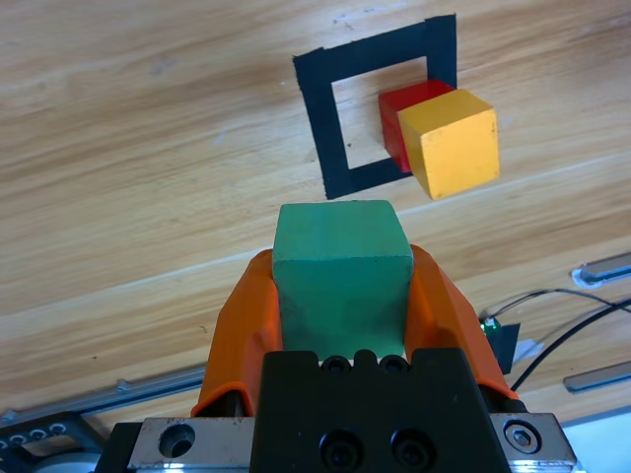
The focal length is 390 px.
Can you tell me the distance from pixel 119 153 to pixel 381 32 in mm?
184

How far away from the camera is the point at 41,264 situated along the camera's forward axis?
29.5cm

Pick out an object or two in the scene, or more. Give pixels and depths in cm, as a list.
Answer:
- yellow cube (456, 144): 19.4 cm
- red cube (392, 122): 23.8 cm
- green cube (339, 267): 11.8 cm

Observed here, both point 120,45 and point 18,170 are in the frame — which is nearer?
point 120,45

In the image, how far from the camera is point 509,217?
0.326 metres

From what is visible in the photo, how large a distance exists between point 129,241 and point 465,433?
284mm

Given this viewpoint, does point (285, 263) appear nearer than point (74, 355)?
Yes

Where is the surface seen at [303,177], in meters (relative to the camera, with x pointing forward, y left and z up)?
(0.282, 0.008, 0.045)

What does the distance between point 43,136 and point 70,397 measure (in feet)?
0.897

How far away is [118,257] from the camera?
0.984 ft

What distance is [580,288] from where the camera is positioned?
38.8 centimetres

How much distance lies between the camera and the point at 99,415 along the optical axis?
404 mm

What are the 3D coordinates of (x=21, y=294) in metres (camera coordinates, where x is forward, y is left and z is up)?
(0.307, 0.235, -0.044)

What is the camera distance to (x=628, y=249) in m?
0.367

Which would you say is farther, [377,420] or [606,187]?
[606,187]

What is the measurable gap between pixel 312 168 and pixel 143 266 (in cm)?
15.5

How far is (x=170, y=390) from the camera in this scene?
1.236ft

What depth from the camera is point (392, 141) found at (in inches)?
9.83
